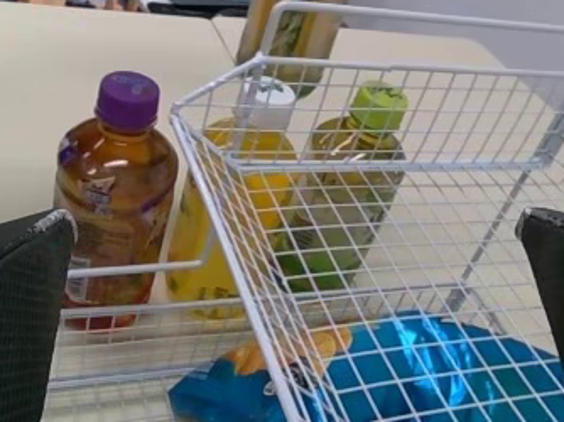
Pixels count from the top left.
To grasp the green cap @ (380, 105), what opening width is needed? Tell me briefly. The green cap @ (380, 105) has a width of 2.8 centimetres.
What's the depth to the white cap @ (276, 102)? Use a full sentence. Judging by eye, the white cap @ (276, 102) is 32.2 centimetres from the camera.
Distance of the green cap @ (380, 105) from the lens? Use a full sentence. Along the camera's viewing axis, the green cap @ (380, 105) is 35.4 centimetres out.
